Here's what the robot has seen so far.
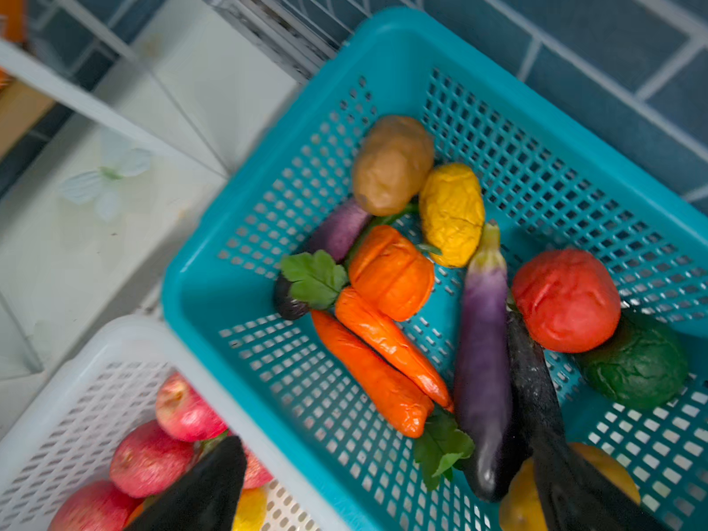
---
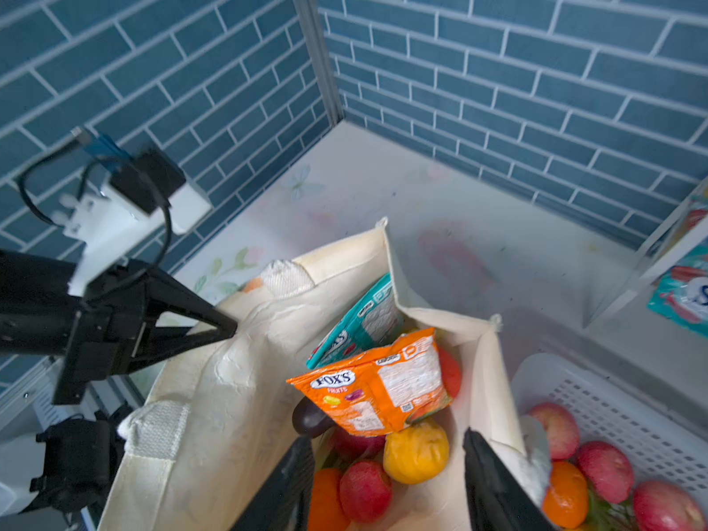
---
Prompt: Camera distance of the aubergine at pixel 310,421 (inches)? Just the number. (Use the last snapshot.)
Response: 13

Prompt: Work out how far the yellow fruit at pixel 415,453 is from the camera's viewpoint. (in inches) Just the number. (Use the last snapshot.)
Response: 12

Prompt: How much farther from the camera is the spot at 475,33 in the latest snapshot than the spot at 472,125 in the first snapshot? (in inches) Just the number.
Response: 10

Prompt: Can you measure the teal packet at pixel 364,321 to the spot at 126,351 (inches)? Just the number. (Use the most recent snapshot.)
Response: 8

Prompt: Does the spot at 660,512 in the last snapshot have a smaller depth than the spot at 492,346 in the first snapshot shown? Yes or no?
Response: No.

